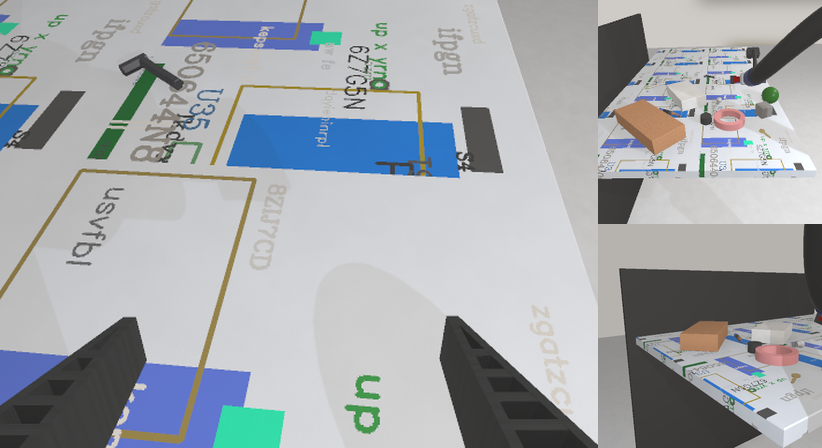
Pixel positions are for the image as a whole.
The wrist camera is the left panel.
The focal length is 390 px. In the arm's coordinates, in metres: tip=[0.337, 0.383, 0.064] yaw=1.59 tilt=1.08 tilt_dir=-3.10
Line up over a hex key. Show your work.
Hex key: at (151, 68)
Where the gripper would land if lowered straight down: (309, 388)
Offset right in the image ~ -0.130 m
Offset up in the image ~ 0.232 m
Image right, in the arm's axes = (cos(yaw), sin(yaw)) = (cos(1.59), sin(1.59)) = (-0.019, 1.000)
Image up, in the arm's axes = (-sin(yaw), cos(yaw)) = (-1.000, -0.019)
Move = offset right * image right + offset up * image up = -0.130 * (-0.019, 1.000) + 0.232 * (-1.000, -0.019) = (-0.230, -0.134) m
Goal = tip + move = (0.337, 0.383) + (-0.230, -0.134) = (0.107, 0.249) m
Length of the move = sqrt((-0.230)**2 + (-0.134)**2) = 0.266 m
Already lined up (within 0.02 m)? 0.266 >= 0.02, so no
